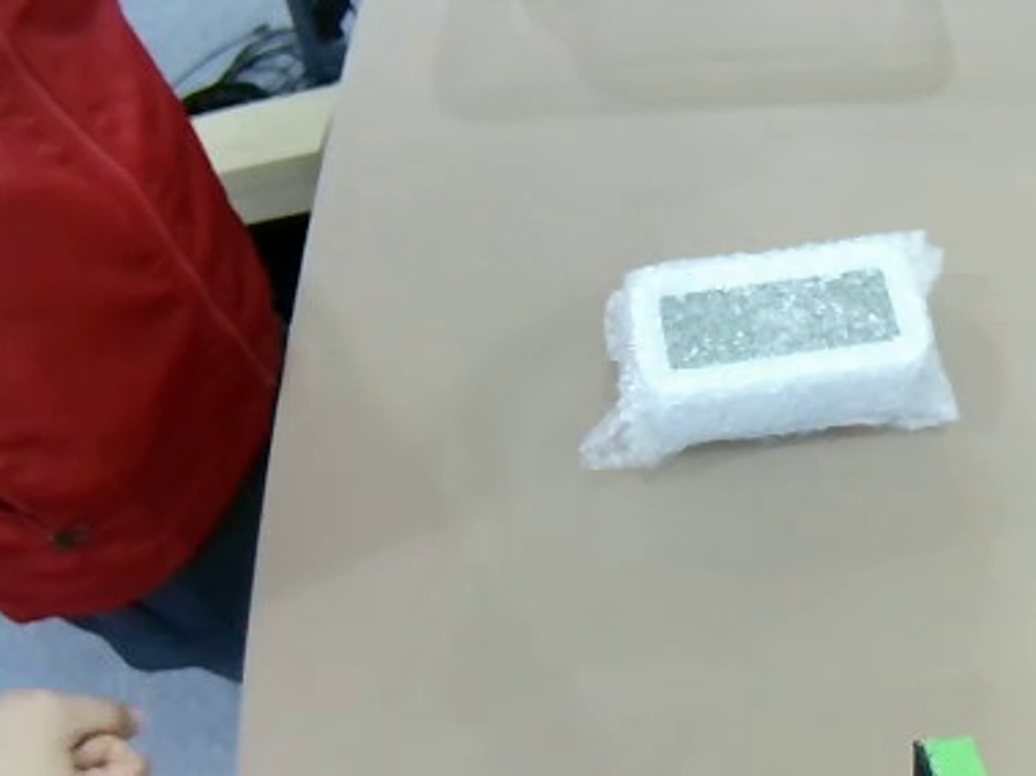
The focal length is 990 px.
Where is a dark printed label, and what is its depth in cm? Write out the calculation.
Position in the image: (777, 351)
Edges: (666, 333), (890, 302)
Size in pixels = √((890 - 666)² + (333 - 302)²) = 226 px
Physical size ≈ 10.8 cm
Depth = focal length · physical size / size in pixels = 990 · 10.8 / 226 = 47.3 cm
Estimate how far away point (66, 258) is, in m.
0.474
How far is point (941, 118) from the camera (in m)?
0.557
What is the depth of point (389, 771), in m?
0.447
